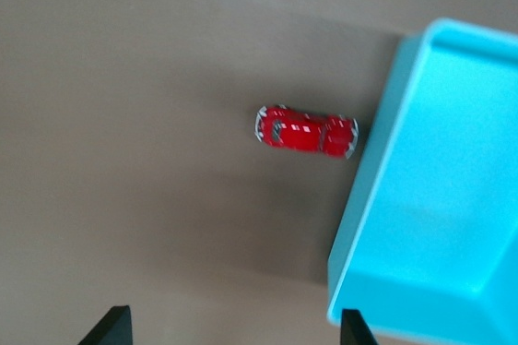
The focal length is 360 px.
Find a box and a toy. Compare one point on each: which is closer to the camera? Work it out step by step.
Box: at (454, 205), depth ≈ 45.1 cm
Toy: at (307, 131), depth ≈ 39.3 cm
Depths: 39.3 < 45.1
Closer to the camera: toy
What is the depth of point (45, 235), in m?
0.503
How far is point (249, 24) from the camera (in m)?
0.387
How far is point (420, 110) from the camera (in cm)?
41.1
